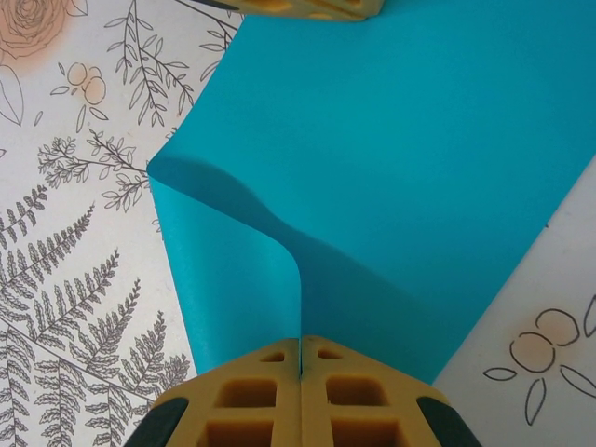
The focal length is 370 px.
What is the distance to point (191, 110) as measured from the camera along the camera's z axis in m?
0.113

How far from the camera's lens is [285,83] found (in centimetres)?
10.5

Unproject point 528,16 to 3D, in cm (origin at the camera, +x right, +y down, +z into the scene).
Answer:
(5.6, -5.0, 8.9)

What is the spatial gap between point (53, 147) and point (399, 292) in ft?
0.413

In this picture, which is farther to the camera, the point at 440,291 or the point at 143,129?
the point at 143,129

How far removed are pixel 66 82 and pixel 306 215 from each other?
10.1 centimetres

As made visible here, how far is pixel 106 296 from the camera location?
11.9 centimetres

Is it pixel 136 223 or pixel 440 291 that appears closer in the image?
pixel 440 291

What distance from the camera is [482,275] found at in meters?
0.089

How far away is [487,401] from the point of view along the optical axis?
0.088m

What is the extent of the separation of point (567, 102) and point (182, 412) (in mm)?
105

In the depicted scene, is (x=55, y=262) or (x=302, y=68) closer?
(x=302, y=68)

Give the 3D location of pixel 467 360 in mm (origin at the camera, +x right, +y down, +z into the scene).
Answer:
(41, 34, 89)

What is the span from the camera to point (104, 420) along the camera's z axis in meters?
0.117

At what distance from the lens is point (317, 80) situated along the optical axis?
0.335ft

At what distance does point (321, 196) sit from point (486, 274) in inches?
1.79

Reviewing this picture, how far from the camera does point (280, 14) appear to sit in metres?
0.095
